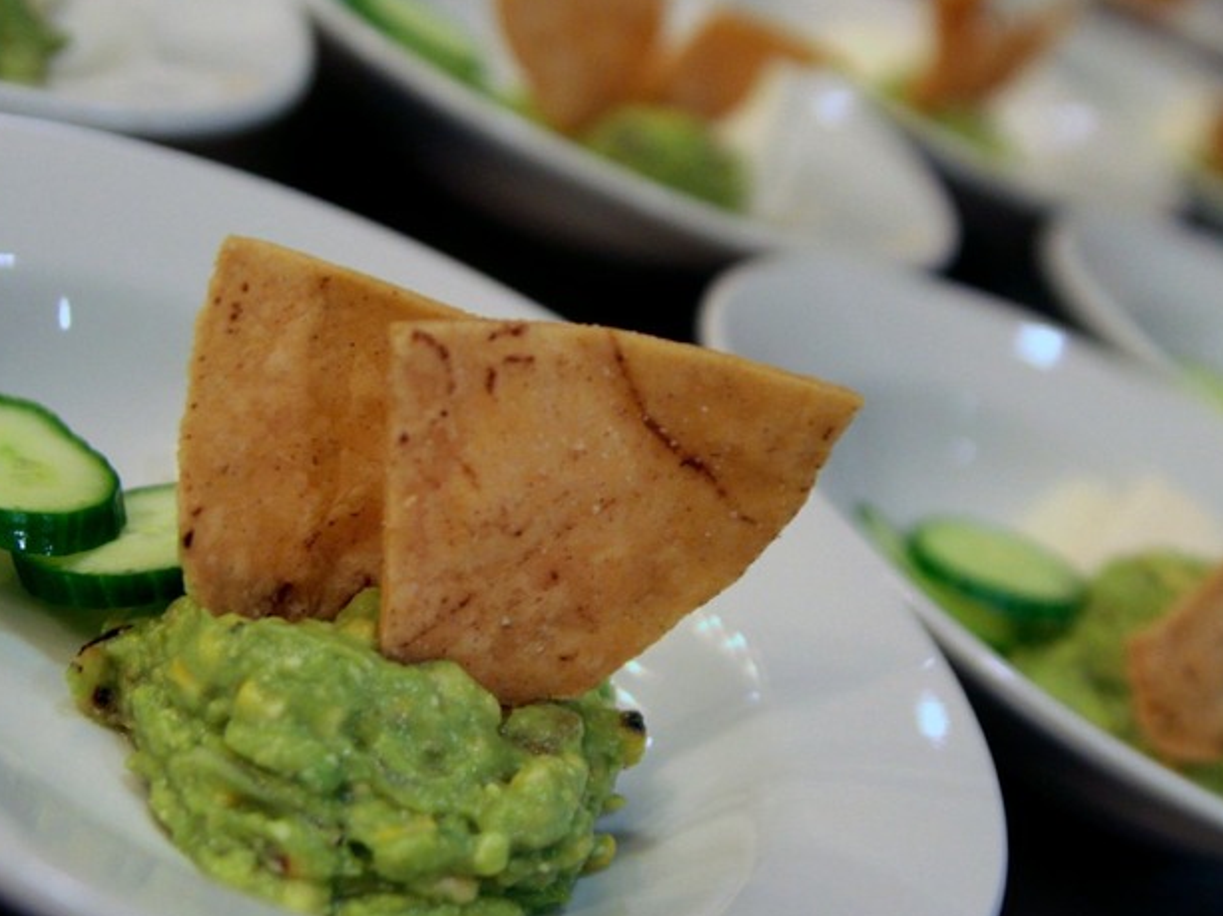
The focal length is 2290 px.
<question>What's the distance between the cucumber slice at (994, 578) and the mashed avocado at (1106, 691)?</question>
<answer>1.3 in.</answer>
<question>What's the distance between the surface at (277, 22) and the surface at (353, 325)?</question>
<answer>6.6 in.</answer>
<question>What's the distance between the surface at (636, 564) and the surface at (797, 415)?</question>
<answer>1.3 in.</answer>
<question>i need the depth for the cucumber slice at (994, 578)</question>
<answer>18.0 in.</answer>
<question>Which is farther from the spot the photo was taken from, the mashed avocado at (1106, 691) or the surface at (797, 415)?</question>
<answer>The mashed avocado at (1106, 691).</answer>
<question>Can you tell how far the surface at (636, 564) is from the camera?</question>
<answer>12.8 in.</answer>
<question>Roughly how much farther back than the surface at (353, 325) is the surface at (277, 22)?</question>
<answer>5.8 in.</answer>
